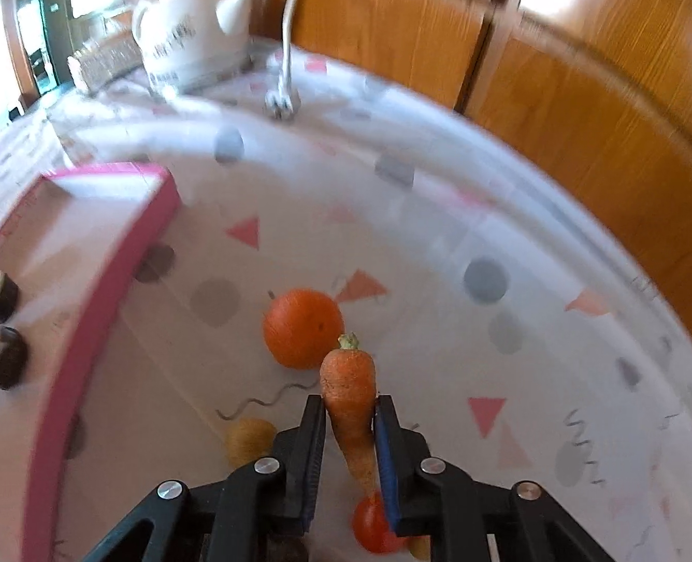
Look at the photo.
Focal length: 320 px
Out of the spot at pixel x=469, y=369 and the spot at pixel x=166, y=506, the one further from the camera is the spot at pixel x=469, y=369.
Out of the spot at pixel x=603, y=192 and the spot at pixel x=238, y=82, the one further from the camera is the spot at pixel x=238, y=82.
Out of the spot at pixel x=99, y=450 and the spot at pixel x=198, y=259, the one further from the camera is the spot at pixel x=198, y=259.
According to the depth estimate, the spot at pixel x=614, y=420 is 15.1 cm from the camera.
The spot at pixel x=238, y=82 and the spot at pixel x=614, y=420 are 52.5 cm apart.
